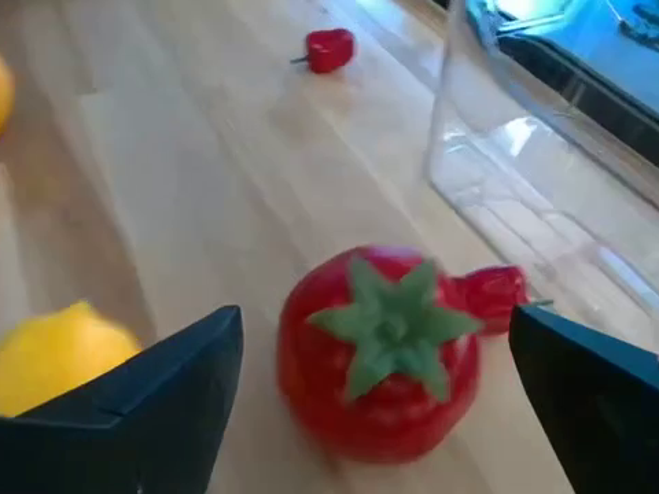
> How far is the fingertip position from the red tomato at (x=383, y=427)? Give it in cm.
About 3.6 cm
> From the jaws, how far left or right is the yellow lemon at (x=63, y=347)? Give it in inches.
3.8 in left
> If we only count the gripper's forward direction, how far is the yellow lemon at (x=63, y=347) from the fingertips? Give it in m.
About 0.020 m
